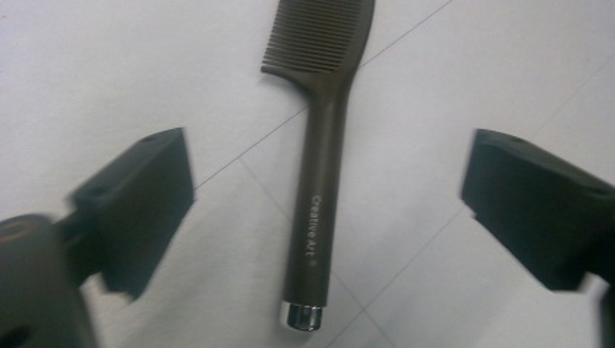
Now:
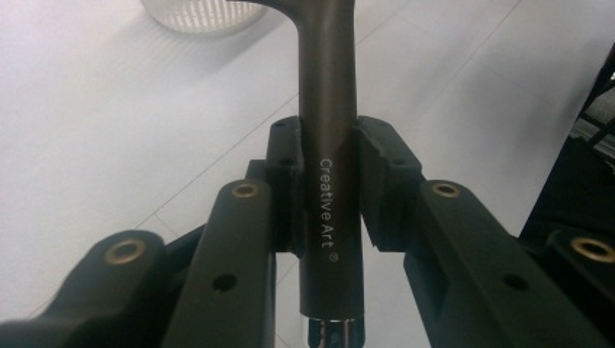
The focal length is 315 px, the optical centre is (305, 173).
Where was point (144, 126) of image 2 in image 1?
[218, 17]
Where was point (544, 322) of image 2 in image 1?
on the gripper
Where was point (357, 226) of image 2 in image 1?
on the gripper
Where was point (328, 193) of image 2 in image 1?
moved
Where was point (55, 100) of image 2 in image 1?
out of view
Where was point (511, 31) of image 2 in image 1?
out of view
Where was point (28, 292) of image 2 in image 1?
hidden
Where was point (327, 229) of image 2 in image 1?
moved
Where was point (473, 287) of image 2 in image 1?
on the gripper
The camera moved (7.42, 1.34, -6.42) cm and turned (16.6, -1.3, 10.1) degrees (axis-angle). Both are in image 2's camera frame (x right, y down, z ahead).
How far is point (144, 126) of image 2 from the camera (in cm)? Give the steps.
Same point in image 1: (218, 17)
Lens distortion: small
Without the rotation = (218, 17) rotated by (-16.6, 1.3, -10.1) degrees = (217, 134)
Disparity in x = 217 − 144 = 73 px
Pixels from centre = 217 − 305 = -88 px
Depth = (focal length × move right − pixels from centre × move ahead) ÷ disparity = (315 × 7.42 − (-88) × (-6.42)) ÷ 73 = (2337.3 − 564.96) ÷ 73 = 1772.34 ÷ 73 = 24.3 cm
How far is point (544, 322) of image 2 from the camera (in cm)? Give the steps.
Same point in image 1: it moves with the camera, so can't triangulate
Estimated depth ≈ 4.6 cm
